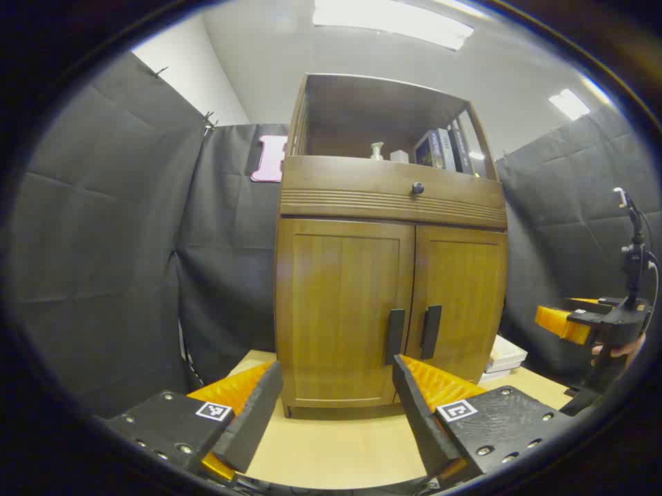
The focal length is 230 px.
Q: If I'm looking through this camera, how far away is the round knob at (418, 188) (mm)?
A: It's about 366 millimeters away.
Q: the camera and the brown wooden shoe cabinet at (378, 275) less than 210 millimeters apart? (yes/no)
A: No
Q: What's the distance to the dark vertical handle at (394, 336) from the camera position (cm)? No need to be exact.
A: It's about 35 centimeters away.
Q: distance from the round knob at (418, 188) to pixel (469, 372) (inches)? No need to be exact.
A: Looks like 19 inches.
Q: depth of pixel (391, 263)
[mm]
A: It's about 364 millimeters away.
